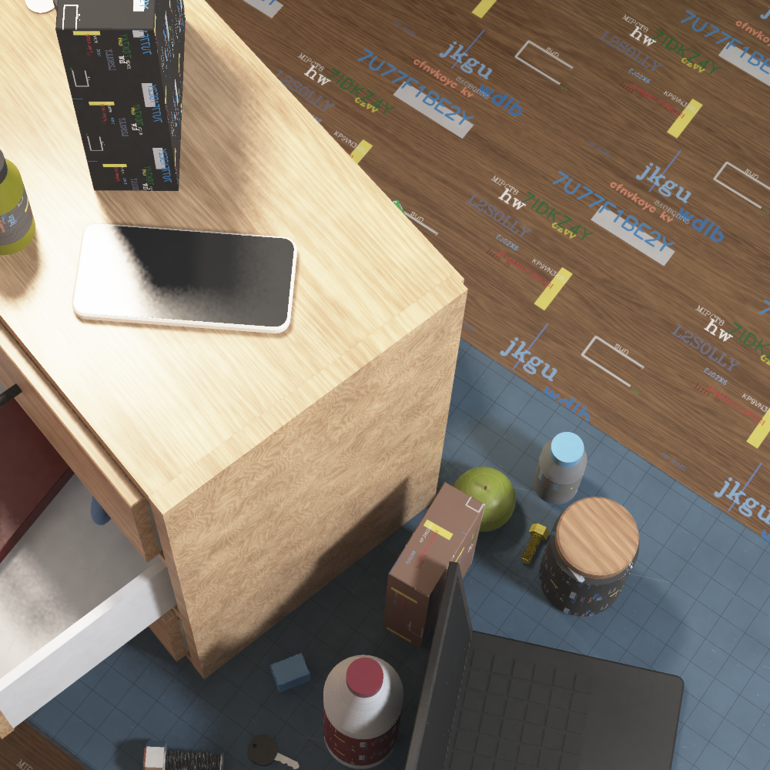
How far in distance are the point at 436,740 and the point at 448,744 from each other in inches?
3.70

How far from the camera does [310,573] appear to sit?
162.1cm

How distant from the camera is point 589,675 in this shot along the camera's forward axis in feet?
5.414

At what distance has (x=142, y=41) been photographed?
3.815 feet

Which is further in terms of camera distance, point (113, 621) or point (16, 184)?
point (113, 621)

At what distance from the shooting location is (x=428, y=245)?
1.328m

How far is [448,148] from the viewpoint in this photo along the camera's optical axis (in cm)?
285.3

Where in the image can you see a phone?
[185, 278]

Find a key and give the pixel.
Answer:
(267, 752)

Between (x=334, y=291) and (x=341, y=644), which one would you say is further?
(x=341, y=644)

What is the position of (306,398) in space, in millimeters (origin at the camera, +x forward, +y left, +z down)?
(1276, 55, 9)

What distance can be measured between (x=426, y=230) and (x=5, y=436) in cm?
133.9

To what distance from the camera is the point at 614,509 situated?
159.6cm

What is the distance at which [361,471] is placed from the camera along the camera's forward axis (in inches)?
58.48

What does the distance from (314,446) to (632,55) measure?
1743mm

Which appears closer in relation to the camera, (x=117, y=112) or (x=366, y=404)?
(x=117, y=112)

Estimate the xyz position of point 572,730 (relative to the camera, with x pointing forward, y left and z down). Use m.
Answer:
(1.629, -0.169, 0.310)

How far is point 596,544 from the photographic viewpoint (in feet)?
5.193

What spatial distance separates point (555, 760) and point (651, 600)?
0.181 metres
